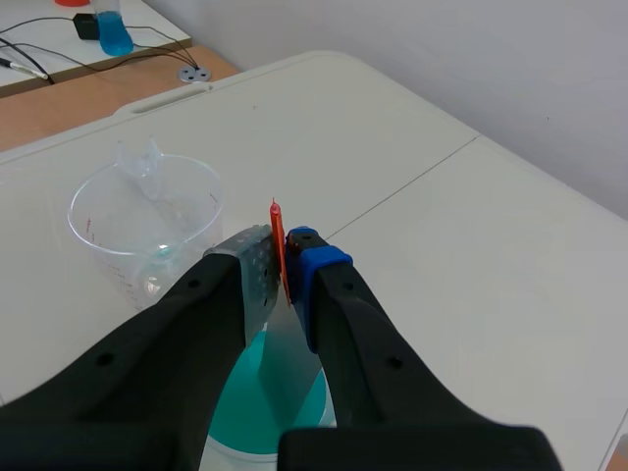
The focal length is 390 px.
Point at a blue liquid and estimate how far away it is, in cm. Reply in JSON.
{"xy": [116, 43], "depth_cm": 87.8}
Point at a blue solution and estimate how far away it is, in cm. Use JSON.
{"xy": [245, 426], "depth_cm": 21.9}
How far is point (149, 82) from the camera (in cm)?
85.3
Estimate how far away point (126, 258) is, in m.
0.233
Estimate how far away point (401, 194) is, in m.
0.402
